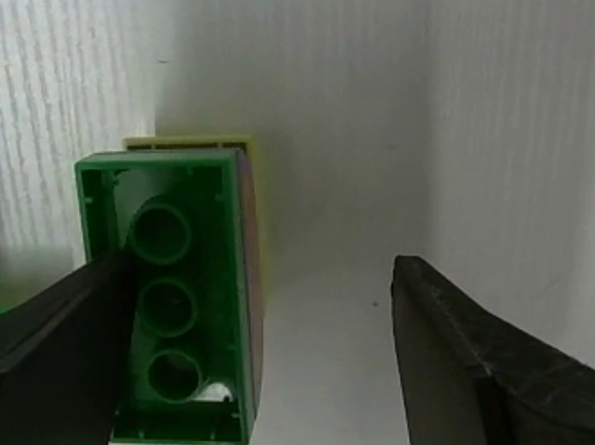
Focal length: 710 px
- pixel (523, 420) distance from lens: 6.8 centimeters
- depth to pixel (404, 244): 20.7 centimeters
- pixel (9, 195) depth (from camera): 19.1 centimeters
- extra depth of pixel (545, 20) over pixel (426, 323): 7.7 centimeters
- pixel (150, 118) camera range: 18.8 centimeters
